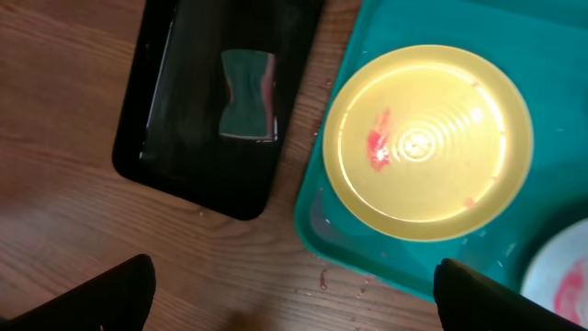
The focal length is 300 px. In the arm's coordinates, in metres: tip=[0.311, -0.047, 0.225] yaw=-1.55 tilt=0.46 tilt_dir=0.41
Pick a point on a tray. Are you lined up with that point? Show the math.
Tray: pixel (527, 35)
Spot straight below the gripper: (332, 190)
Offset right in the image ≈ 0.181 m
Offset up in the image ≈ 0.152 m
Image right, in the arm's axes = (cos(yaw), sin(yaw)) = (cos(-1.55), sin(-1.55)) = (0.021, -1.000)
Image up, in the arm's axes = (-sin(yaw), cos(yaw)) = (1.000, 0.021)
Move = offset right × image right + offset up × image up = 0.181 × (0.021, -1.000) + 0.152 × (1.000, 0.021) = (0.156, -0.178) m
Target = tip + move = (0.311, -0.047) + (0.156, -0.178) = (0.467, -0.225) m
Distance to move = √(0.156² + (-0.178)²) = 0.237 m
Lined up (within 0.02 m)? 0.237 ≥ 0.02, so no
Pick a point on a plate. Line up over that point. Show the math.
Plate: pixel (427, 142)
Spot straight below the gripper: (332, 190)
Offset right in the image ≈ 0.094 m
Offset up in the image ≈ 0.051 m
Image right, in the arm's axes = (cos(yaw), sin(yaw)) = (cos(-1.55), sin(-1.55)) = (0.021, -1.000)
Image up, in the arm's axes = (-sin(yaw), cos(yaw)) = (1.000, 0.021)
Move = offset right × image right + offset up × image up = 0.094 × (0.021, -1.000) + 0.051 × (1.000, 0.021) = (0.053, -0.093) m
Target = tip + move = (0.311, -0.047) + (0.053, -0.093) = (0.364, -0.140) m
Distance to move = √(0.053² + (-0.093)²) = 0.107 m
Lined up before the move (within 0.02 m)? 0.107 ≥ 0.02, so no
